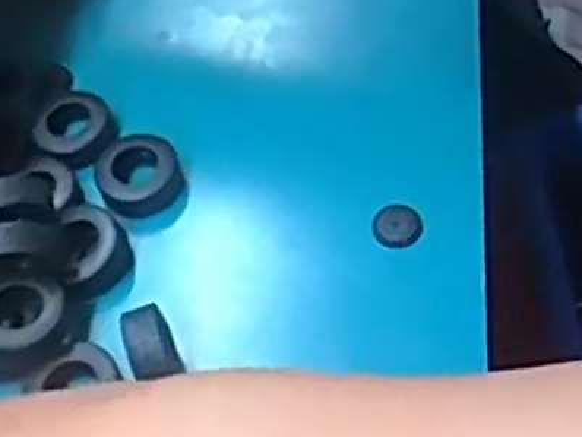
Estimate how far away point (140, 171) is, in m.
0.461
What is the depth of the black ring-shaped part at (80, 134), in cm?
48.8
